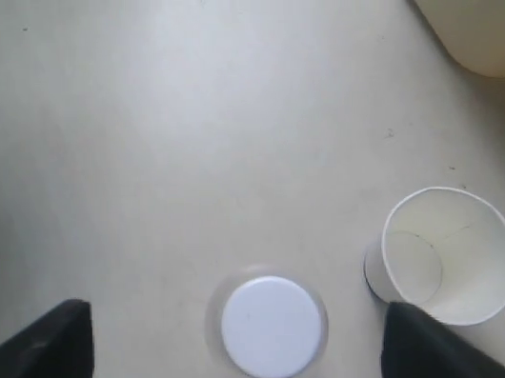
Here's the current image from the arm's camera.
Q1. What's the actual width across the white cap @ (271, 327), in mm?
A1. It's about 38 mm across.

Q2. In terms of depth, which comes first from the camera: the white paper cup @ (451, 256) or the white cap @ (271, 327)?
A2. The white cap.

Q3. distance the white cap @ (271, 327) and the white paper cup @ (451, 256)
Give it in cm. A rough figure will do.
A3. About 19 cm apart.

